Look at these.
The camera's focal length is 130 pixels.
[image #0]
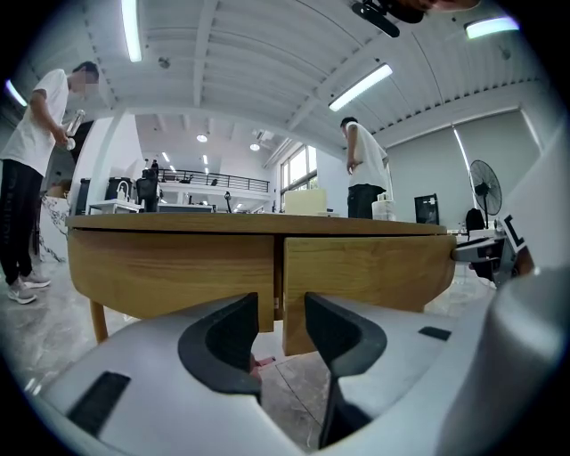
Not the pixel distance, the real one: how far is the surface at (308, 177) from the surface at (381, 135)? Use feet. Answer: About 10.2ft
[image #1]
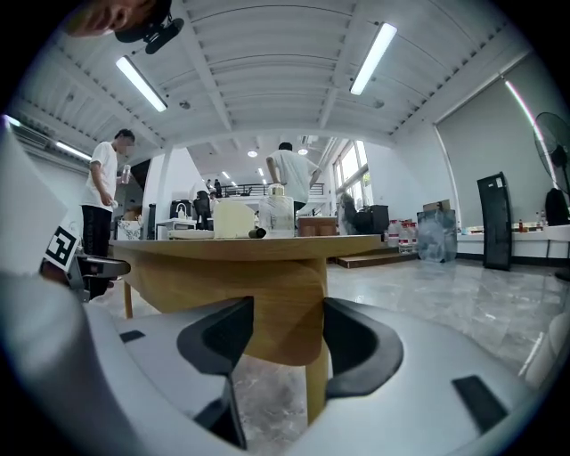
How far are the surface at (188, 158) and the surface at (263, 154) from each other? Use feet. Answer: About 12.2ft
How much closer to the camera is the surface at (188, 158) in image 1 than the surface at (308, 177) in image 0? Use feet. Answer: 4.8ft
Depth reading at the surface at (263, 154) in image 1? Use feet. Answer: About 21.0ft
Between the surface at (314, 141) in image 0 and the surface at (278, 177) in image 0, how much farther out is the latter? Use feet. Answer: About 10.2ft
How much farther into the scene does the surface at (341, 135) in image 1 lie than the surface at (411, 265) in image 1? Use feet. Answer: About 3.5ft
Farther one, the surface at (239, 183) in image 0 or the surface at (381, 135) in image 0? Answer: The surface at (239, 183) in image 0
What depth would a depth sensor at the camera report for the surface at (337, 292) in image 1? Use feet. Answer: About 3.4ft
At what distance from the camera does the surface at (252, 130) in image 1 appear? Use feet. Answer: About 7.8ft
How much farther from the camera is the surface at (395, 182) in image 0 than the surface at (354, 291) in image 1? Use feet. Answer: 5.0ft
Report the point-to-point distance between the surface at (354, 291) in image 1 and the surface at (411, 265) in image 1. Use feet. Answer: About 4.2ft
